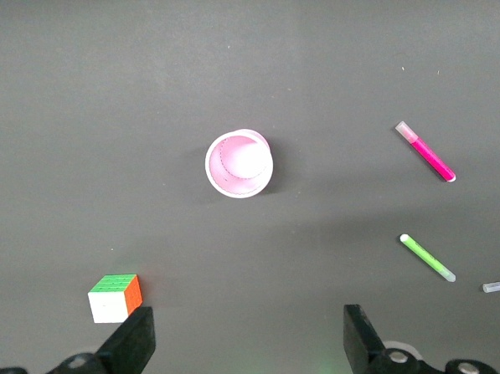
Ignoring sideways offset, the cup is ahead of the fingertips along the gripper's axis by 37.2 cm.
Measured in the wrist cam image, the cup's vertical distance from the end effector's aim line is 9.5 cm up.
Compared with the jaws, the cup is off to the left.
